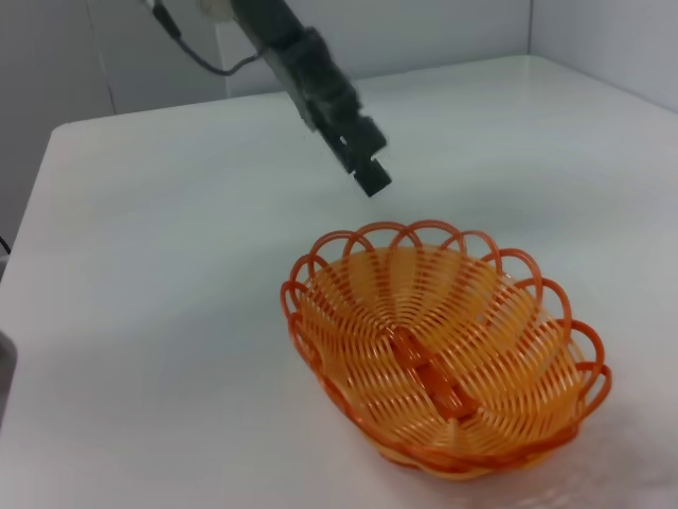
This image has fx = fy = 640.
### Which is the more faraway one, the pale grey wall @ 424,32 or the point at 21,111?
I'd go with the point at 21,111.

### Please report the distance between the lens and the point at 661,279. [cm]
I'd say 35.9 centimeters.

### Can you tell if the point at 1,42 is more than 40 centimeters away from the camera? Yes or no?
yes

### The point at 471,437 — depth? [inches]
It's roughly 10.1 inches from the lens.

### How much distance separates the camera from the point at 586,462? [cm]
That's 25.4 centimeters.

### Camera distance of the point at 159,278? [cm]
Roughly 40.7 centimeters.

